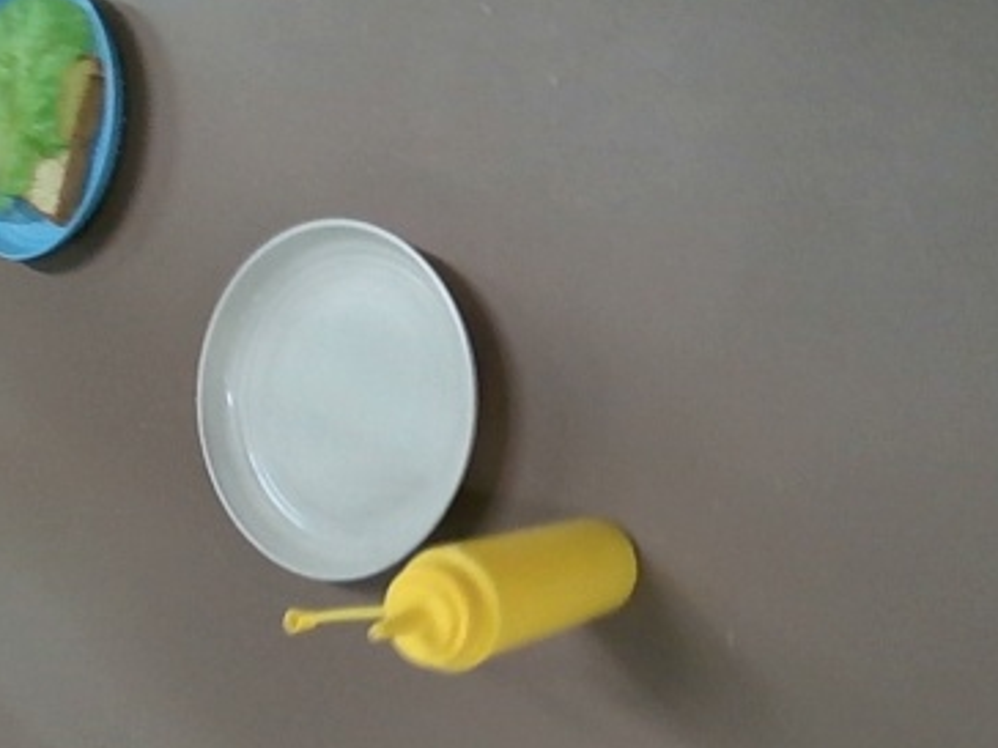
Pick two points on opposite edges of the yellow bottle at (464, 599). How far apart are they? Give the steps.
Real size ≈ 4.5 cm
Opposite edges: (443, 545), (488, 657)
Size in the image = √((488 - 443)² + (657 - 545)²) = 121 px
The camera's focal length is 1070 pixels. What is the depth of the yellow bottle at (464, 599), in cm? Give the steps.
Distance = focal length × real size / size in the image = 1070 × 4.5 / 121 = 39.8 cm
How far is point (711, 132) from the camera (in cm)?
47.2
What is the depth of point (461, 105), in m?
0.552
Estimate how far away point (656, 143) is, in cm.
48.8
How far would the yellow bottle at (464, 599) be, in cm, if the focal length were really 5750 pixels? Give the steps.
Distance = focal length × real size / size in the image = 5750 × 4.5 / 121 = 213.8 cm
